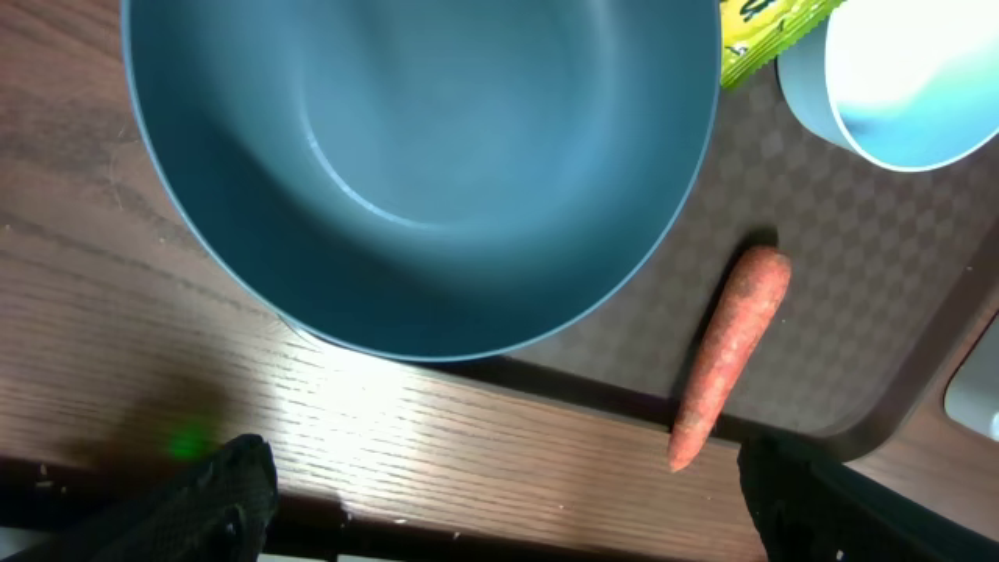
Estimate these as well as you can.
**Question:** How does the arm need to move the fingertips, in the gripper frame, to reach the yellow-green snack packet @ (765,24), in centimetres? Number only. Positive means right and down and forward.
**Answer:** (10.6, -7.6, 15.7)

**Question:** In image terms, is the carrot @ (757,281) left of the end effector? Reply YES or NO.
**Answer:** NO

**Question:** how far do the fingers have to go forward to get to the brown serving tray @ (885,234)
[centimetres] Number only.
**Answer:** 20.9

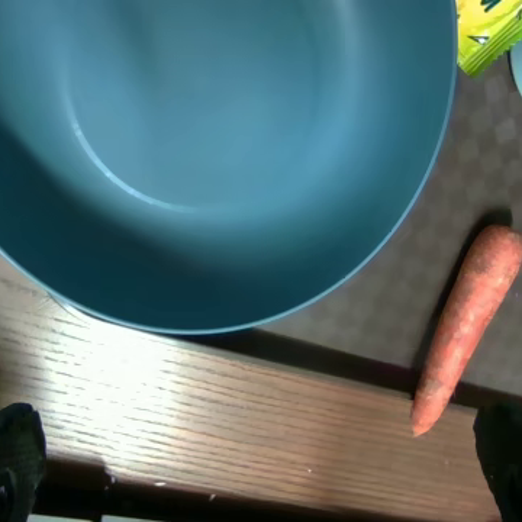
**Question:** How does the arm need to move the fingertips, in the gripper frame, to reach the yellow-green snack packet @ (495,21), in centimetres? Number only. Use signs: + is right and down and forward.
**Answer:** (10.4, -7.7, 15.7)

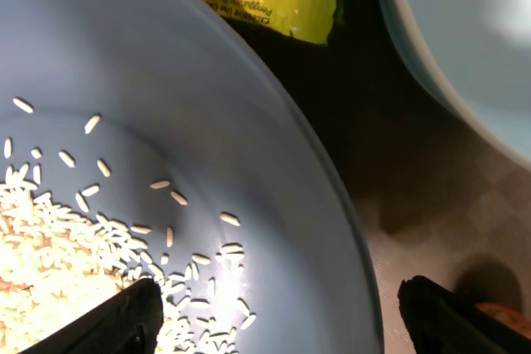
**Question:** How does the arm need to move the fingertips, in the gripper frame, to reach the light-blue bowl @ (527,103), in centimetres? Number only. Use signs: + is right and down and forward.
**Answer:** (7.7, -5.0, 2.8)

